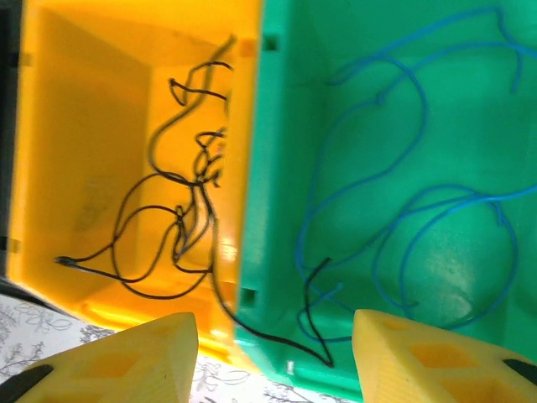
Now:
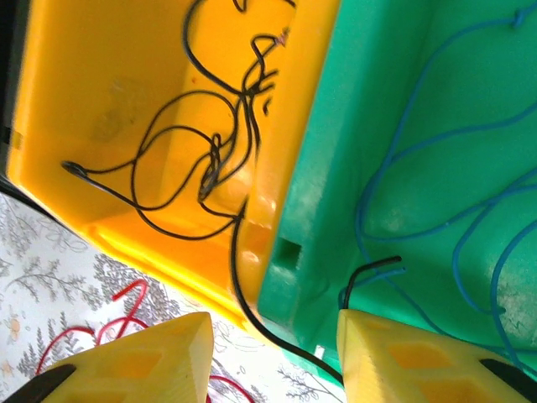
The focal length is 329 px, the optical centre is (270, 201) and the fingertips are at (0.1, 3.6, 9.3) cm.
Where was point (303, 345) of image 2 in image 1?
[276, 362]
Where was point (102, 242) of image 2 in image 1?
[94, 315]
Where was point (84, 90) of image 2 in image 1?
[64, 193]
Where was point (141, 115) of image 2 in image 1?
[112, 202]
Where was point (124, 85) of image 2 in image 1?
[95, 181]
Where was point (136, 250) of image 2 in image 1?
[125, 316]
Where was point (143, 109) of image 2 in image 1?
[114, 196]
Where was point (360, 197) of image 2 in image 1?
[295, 239]
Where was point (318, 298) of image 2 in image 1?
[278, 322]
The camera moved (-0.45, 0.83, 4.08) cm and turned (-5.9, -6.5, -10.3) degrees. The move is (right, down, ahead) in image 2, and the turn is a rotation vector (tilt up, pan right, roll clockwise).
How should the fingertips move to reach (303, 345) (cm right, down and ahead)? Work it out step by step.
Same point in image 1: (276, 362)
Lens distortion: small
Without the rotation = (276, 362) rotated by (5.9, 6.5, 10.3) degrees = (287, 324)
Shift in y = 324 − 345 = -21 px
Pixels from centre = 324 − 201 = 123 px
Depth = (focal length × move down − pixels from centre × move ahead) ÷ shift = (329 × 0.83 − 123 × 4.08) ÷ (-21) = (273.07 − 501.84) ÷ (-21) = -228.77 ÷ (-21) = 10.9 cm
Right of the camera = (x − centre x) × depth ÷ focal length = (303 − 270) × 10.9 ÷ 329 = 1.1 cm
Down from the camera = (y − centre y) × depth ÷ focal length = (345 − 201) × 10.9 ÷ 329 = 4.8 cm
From the fingertips = (right, down, depth) − fingertips = (1.1, 4.8, 10.9) − (0.1, 3.6, 9.3) = (1.0, 1.2, 1.6) cm
Between the fingers? no
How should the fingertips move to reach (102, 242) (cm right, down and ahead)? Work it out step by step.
Same point in image 1: (94, 315)
Lens distortion: small
Without the rotation = (94, 315) rotated by (5.9, 6.5, 10.3) degrees = (130, 246)
Shift in x = 130 − 102 = 28 px
Pixels from centre = 130 − 270 = -140 px
Depth = (focal length × move right − pixels from centre × move ahead) ÷ shift = (329 × (-0.45) − (-140) × 4.08) ÷ 28 = (-148.05 − (-571.2)) ÷ 28 = 423.15 ÷ 28 = 15.1 cm
Right of the camera = (x − centre x) × depth ÷ focal length = (102 − 270) × 15.1 ÷ 329 = -7.7 cm
Down from the camera = (y − centre y) × depth ÷ focal length = (242 − 201) × 15.1 ÷ 329 = 1.9 cm
From the fingertips = (right, down, depth) − fingertips = (-7.7, 1.9, 15.1) − (0.1, 3.6, 9.3) = (-7.8, -1.7, 5.8) cm
Between the fingers? no
